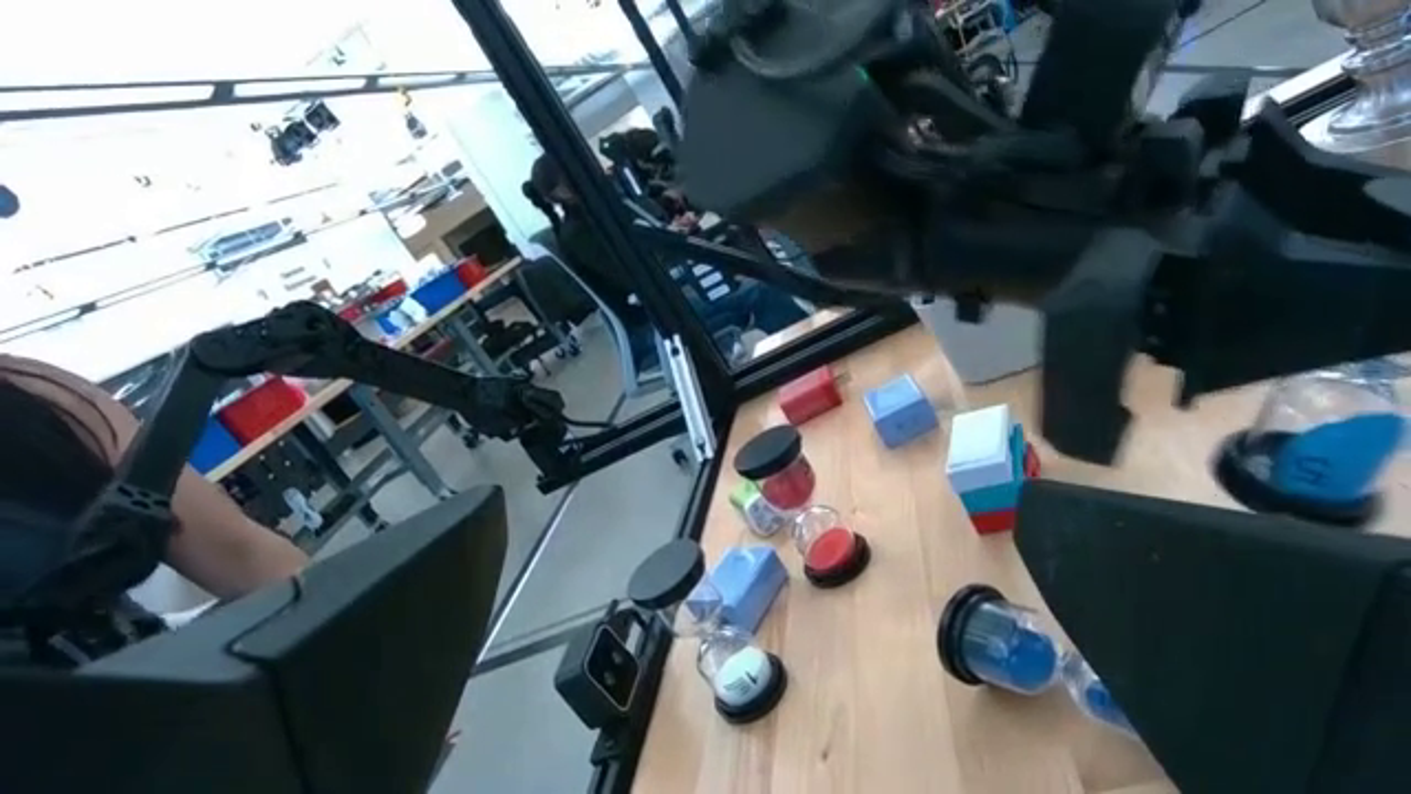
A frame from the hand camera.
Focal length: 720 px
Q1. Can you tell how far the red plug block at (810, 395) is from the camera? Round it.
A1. approx. 28 inches

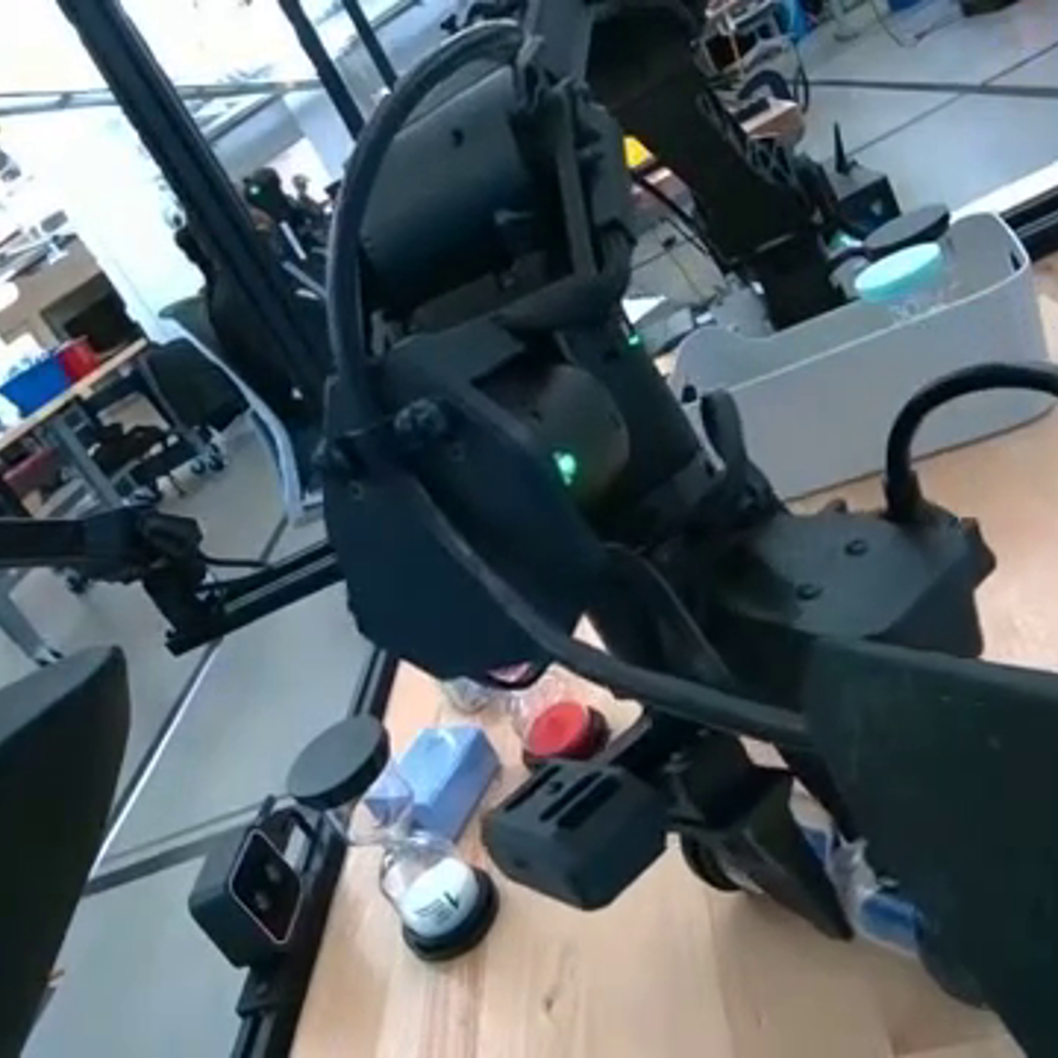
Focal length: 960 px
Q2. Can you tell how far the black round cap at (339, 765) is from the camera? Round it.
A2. approx. 15 inches

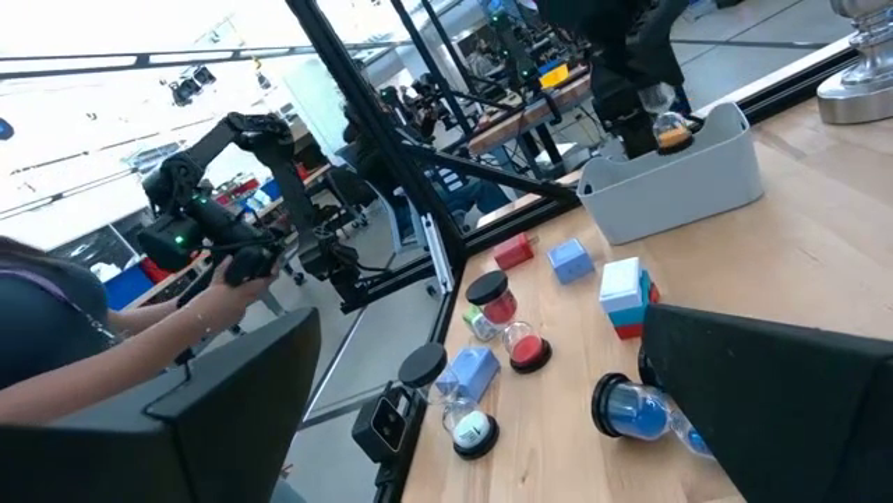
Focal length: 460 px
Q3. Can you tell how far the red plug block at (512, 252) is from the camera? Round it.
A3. approx. 28 inches

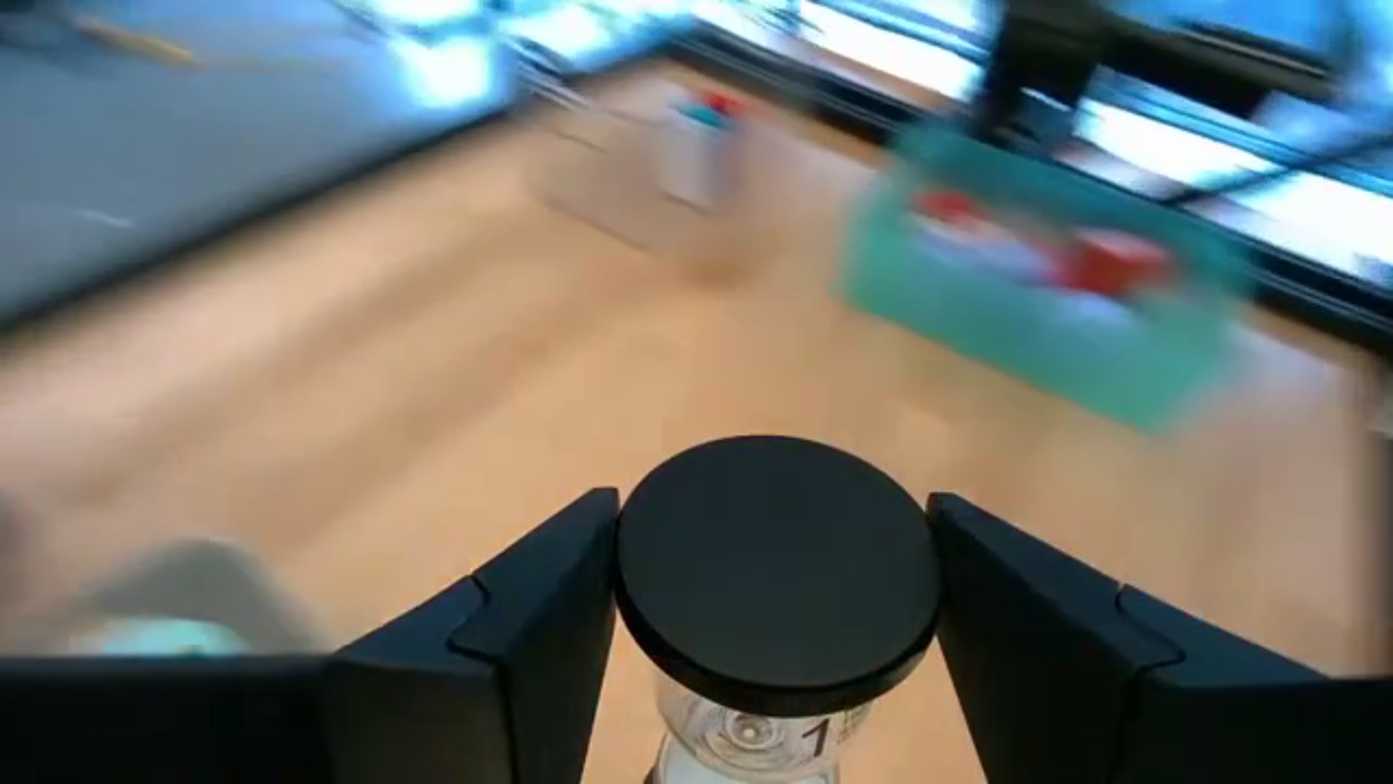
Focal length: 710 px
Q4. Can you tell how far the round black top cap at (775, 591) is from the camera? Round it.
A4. approx. 4 inches

